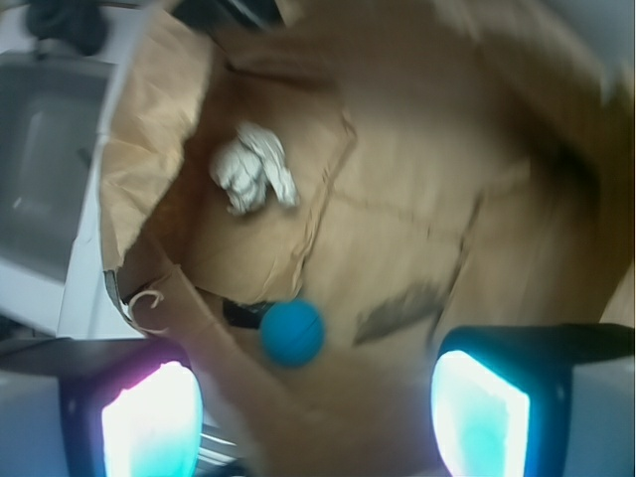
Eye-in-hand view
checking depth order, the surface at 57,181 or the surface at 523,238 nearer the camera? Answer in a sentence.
The surface at 523,238 is nearer the lens.

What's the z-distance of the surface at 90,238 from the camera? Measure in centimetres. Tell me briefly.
24.3 centimeters from the camera.

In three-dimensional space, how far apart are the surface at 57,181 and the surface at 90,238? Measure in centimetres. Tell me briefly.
9.6 centimeters

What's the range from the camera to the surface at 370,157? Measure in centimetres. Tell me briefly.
Somewhere near 23.0 centimeters.

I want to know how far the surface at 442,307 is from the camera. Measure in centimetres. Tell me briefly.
Maybe 22.3 centimeters.

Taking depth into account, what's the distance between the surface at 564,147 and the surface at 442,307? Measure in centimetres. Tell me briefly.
About 13.6 centimeters.

